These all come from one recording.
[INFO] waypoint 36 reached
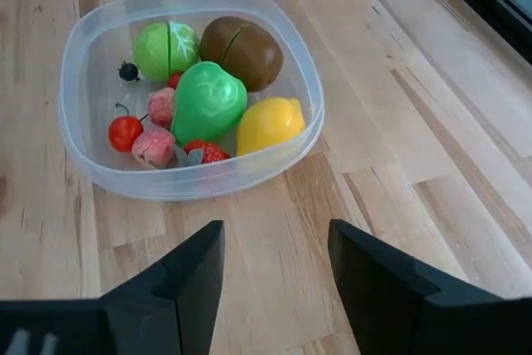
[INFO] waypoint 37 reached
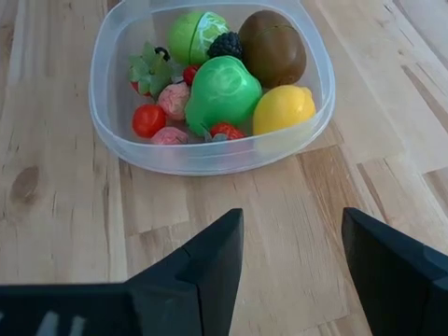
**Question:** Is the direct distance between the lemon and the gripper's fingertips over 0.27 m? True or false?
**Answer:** False

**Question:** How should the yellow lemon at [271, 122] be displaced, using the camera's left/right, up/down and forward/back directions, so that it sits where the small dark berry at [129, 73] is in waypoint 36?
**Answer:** Left 0.11 m, up 0.05 m, forward 0.05 m

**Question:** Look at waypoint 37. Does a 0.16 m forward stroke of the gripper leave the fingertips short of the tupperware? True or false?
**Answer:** False

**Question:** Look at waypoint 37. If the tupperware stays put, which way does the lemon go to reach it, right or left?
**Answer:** Left

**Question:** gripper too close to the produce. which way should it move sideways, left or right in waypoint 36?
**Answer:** Right

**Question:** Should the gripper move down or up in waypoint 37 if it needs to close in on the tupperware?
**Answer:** Up

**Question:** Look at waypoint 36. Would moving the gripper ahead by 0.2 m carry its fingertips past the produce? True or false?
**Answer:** True

